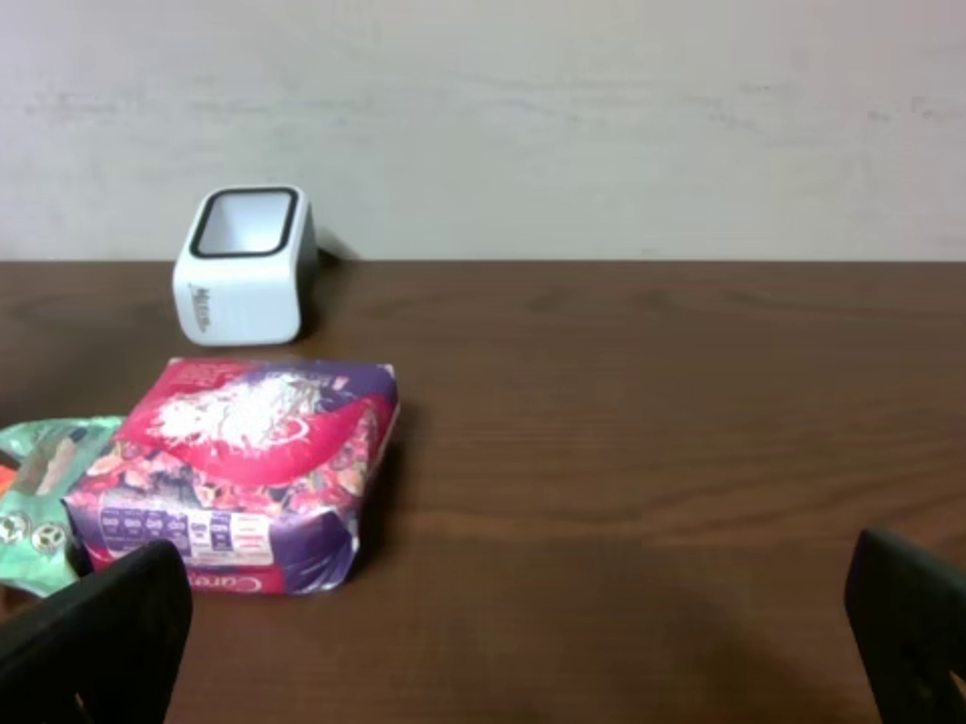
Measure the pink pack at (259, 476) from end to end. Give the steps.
Physical span ~ 12.1 cm
Endpoints: (85, 476), (371, 476)
Span in the image = 371 - 85 = 286 px
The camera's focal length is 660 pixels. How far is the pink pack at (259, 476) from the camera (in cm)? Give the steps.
Distance from the camera = focal length * physical span / span in the image = 660 * 12.1 / 286 = 27.9 cm
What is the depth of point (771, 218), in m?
0.584
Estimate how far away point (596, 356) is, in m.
0.459
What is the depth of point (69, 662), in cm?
6.9
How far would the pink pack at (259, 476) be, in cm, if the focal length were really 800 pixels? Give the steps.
Distance from the camera = focal length * physical span / span in the image = 800 * 12.1 / 286 = 33.8 cm
